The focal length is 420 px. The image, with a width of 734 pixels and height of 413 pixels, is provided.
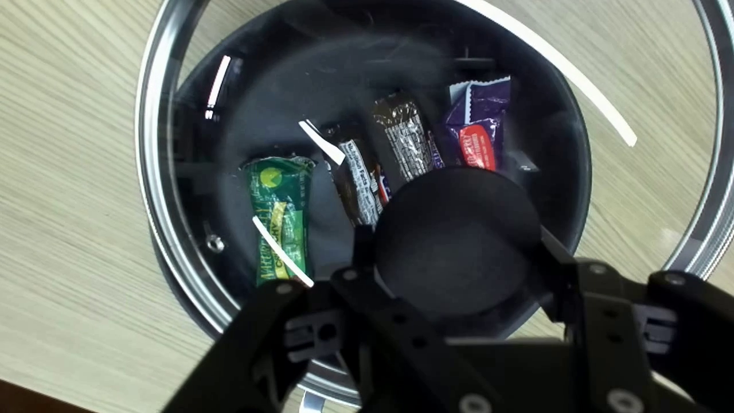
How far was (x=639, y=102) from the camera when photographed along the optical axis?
12.67 inches

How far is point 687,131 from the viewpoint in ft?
1.11

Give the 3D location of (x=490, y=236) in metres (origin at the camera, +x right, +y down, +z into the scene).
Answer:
(0.041, 0.012, 0.145)

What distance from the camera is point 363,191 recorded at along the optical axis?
0.956 ft

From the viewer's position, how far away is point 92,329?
0.34 metres

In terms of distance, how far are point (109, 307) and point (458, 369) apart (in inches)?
13.65

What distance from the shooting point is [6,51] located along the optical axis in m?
0.26

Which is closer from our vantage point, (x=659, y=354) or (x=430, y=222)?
(x=659, y=354)

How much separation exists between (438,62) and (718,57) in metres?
0.21

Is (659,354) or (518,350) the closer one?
(518,350)

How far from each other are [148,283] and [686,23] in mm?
448

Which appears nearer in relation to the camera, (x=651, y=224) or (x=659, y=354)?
(x=659, y=354)

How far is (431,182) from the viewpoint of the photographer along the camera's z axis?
5.73 inches

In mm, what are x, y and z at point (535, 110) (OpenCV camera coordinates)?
(109, -61, 278)

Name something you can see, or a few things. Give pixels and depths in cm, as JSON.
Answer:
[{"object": "black knob", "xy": [456, 240], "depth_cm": 14.6}]

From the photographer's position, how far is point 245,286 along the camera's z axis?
0.32 metres

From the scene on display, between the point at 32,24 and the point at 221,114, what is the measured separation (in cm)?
11.8

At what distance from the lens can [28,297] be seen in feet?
1.06
